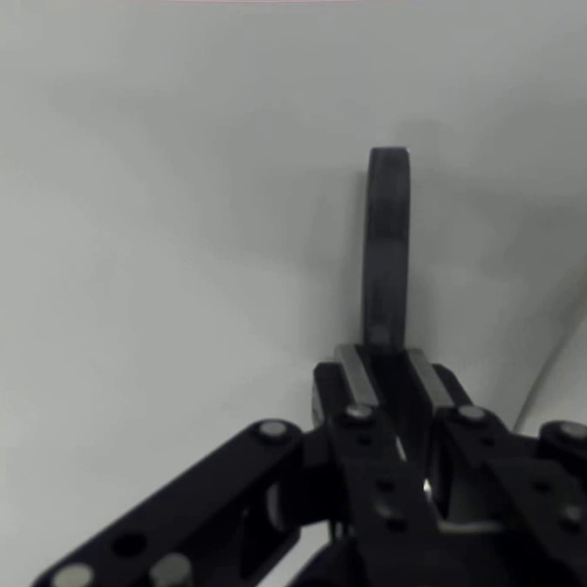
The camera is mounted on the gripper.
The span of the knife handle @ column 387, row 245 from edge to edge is 0.5 inches.
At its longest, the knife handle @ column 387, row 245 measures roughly 2.1 inches.
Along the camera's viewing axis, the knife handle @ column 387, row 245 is 6.2 inches out.
